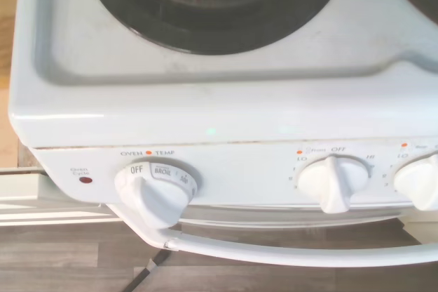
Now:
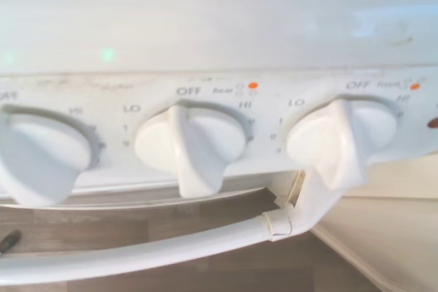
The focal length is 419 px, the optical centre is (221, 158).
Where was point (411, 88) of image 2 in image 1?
out of view
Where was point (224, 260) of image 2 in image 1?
[350, 282]
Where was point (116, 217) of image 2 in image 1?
[251, 237]
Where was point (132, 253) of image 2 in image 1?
[425, 250]
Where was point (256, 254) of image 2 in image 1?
[381, 278]
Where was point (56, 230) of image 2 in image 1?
hidden
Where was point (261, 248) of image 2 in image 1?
[385, 272]
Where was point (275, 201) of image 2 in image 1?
[404, 228]
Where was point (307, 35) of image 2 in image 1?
out of view
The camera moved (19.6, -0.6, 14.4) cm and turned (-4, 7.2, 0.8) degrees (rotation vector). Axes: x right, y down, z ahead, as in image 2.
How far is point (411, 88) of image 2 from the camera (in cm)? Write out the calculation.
Same point in image 1: out of view, so can't triangulate
Estimated depth ≈ 17.9 cm
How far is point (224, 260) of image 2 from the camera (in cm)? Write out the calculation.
Same point in image 1: (350, 282)
Lens distortion: small
With the camera's turn undone = (350, 282) rotated by (4, -7.2, -0.8) degrees = (294, 246)
Disparity in x = 294 - 224 = 70 px
Pixels from centre = 294 - 221 = 73 px
Depth = (focal length * move right - pixels from centre * move ahead) / disparity = (419 * 19.6 - 73 * 14.4) / 70 = (8212.4 - 1051.2) / 70 = 7161.2 / 70 = 102.3 cm
